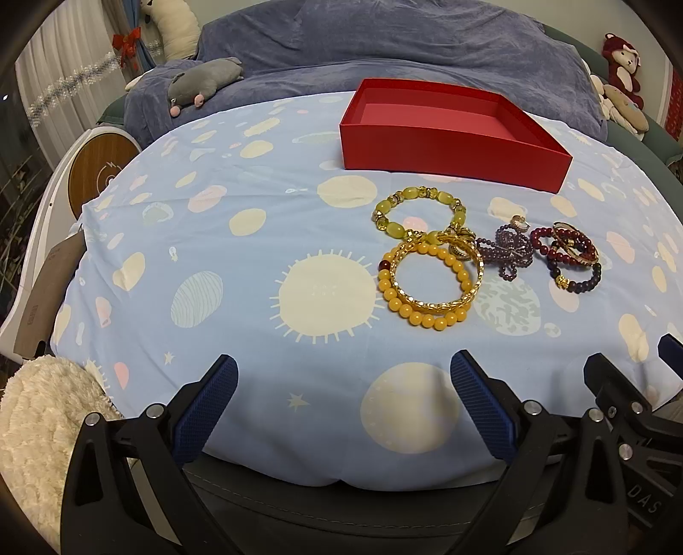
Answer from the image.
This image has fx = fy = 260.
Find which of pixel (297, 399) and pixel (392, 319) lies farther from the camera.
Pixel (392, 319)
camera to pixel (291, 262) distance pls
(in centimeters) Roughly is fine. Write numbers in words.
Eighteen centimetres
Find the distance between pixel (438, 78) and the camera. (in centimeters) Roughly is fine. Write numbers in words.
Seventy-one centimetres
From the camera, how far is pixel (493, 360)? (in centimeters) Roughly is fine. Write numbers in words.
Twelve centimetres
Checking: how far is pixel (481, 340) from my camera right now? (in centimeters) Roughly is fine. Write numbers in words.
Thirteen centimetres
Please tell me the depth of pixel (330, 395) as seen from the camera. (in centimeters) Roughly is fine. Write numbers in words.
Twelve centimetres
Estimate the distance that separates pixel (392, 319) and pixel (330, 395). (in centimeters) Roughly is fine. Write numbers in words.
Five centimetres
